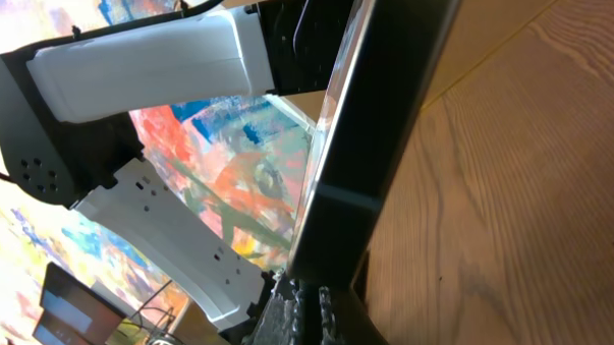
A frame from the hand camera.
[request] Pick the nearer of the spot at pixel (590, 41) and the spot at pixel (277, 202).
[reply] spot at pixel (590, 41)
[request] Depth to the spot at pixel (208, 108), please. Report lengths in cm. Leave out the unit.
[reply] 91.8
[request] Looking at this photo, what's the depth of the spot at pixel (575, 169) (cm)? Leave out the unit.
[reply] 33.7
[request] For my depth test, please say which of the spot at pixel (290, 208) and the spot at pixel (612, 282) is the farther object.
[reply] spot at pixel (290, 208)
